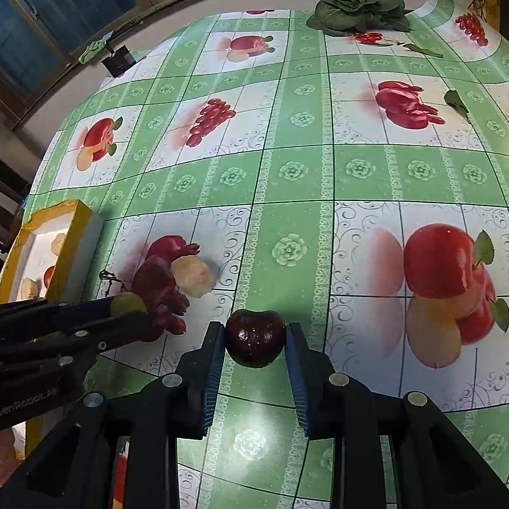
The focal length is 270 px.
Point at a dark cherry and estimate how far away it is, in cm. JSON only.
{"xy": [254, 339], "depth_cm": 11.1}
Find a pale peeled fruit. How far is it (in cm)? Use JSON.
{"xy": [432, 331], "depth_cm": 12.3}
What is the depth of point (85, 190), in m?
0.304
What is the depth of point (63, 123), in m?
0.367
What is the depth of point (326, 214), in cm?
17.4
